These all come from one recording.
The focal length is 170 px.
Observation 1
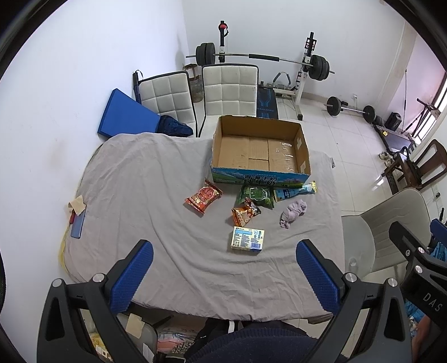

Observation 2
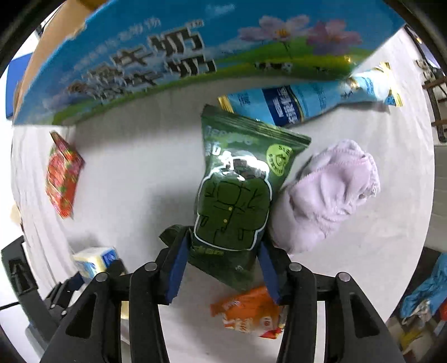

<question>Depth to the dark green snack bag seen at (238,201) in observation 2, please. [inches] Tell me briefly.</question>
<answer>4 in from the camera.</answer>
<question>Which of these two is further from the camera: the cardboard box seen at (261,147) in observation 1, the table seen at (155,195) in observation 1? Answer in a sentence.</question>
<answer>The cardboard box is the farther one.</answer>
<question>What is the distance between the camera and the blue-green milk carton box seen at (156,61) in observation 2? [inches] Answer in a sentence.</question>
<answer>I'd estimate 4 in.</answer>
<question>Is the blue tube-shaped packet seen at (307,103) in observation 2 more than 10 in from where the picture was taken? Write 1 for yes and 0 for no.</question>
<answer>0</answer>
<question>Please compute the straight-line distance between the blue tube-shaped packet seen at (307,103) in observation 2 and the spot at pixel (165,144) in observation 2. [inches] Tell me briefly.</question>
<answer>Approximately 6 in.</answer>
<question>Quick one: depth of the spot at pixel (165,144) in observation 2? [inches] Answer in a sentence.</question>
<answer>The camera is 7 in from the spot at pixel (165,144) in observation 2.</answer>
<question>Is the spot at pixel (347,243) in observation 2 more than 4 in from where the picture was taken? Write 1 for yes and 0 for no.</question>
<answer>1</answer>
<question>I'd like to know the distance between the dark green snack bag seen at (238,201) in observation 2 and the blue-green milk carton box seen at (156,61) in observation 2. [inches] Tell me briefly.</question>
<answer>Best guess: 5 in.</answer>
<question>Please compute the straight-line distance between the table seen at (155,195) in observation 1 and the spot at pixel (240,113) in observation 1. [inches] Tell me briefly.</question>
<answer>approx 39 in</answer>
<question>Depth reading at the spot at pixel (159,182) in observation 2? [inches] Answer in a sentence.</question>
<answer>It's about 7 in away.</answer>
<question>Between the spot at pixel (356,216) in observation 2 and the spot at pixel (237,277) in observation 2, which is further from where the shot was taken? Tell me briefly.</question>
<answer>The spot at pixel (356,216) in observation 2.</answer>
